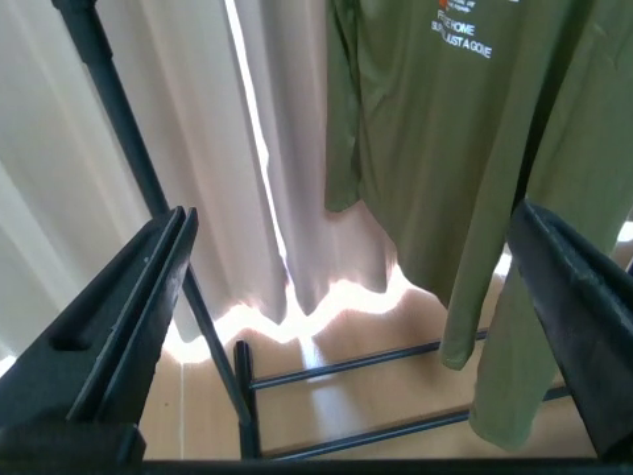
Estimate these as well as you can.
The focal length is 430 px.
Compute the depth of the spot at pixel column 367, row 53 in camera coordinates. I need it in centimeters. about 49.5 centimeters
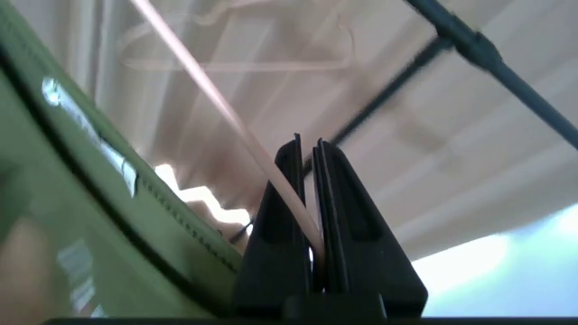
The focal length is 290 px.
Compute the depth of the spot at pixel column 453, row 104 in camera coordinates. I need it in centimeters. about 71.1 centimeters
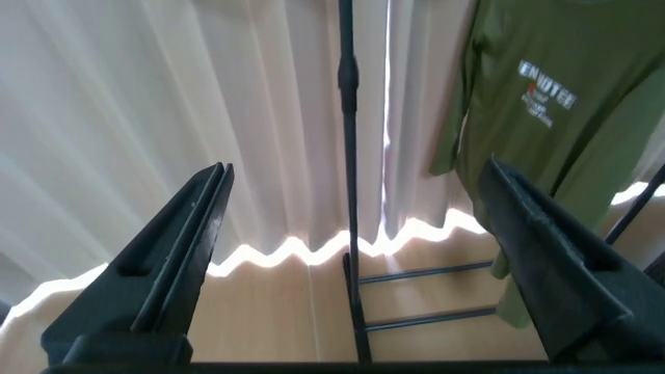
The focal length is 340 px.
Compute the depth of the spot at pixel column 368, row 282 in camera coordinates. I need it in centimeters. about 112.4 centimeters
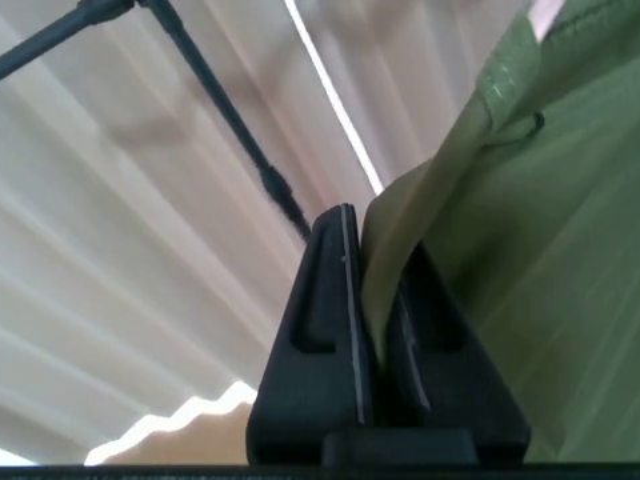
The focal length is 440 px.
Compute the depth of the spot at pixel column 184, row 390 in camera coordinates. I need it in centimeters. about 125.5 centimeters
